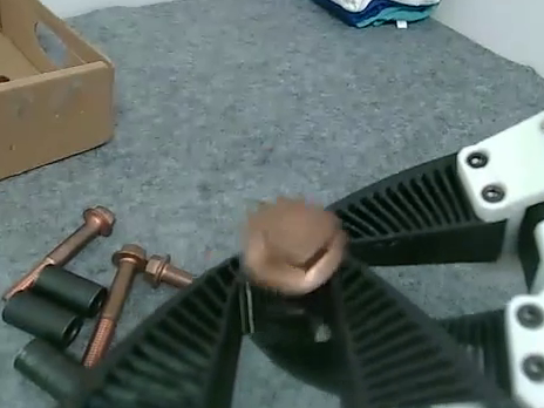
Query: I need the depth offset of the spot at (435, 95) relative to the spot at (73, 233), please.
A. 0.9 inches
B. 9.2 inches
C. 4.3 inches
D. 2.0 inches
Result: B.
Query: Estimate the real-world distance between the spot at (73, 233) and the spot at (381, 97).
A. 110.9 inches
B. 54.4 inches
C. 13.1 inches
D. 26.7 inches
Result: C.
Query: For the spot at (381, 97) and the spot at (33, 362), which is farther from the camera?
A. the spot at (381, 97)
B. the spot at (33, 362)
Result: A.
Query: what is distance of the spot at (238, 61) to the camera
A. 20.6 inches
B. 12.8 inches
C. 33.2 inches
D. 8.0 inches
Result: A.
Query: Now determine: the spot at (122, 11) or the spot at (235, 90), which is farther from the camera?
A. the spot at (122, 11)
B. the spot at (235, 90)
Result: A.
